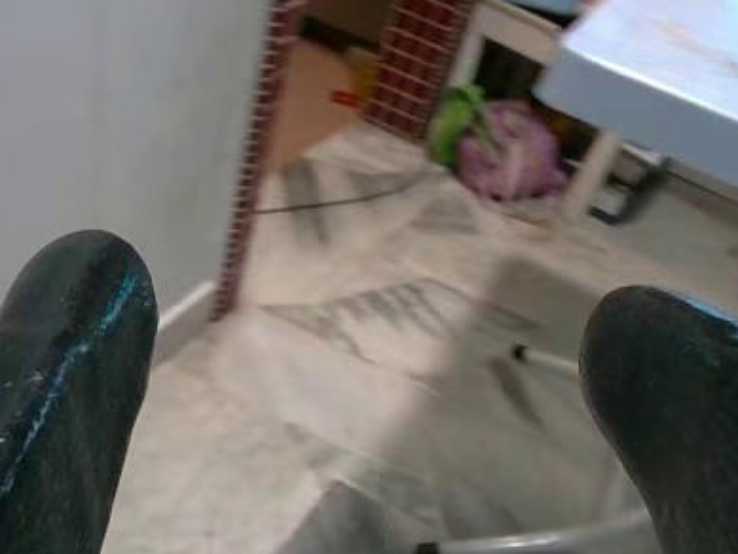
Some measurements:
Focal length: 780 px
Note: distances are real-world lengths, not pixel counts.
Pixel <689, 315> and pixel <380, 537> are 98 cm apart.
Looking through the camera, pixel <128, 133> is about 83 cm away.
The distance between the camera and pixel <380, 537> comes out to 101 cm.
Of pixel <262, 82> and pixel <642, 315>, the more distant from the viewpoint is pixel <262, 82>.
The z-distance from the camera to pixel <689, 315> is 9 cm.
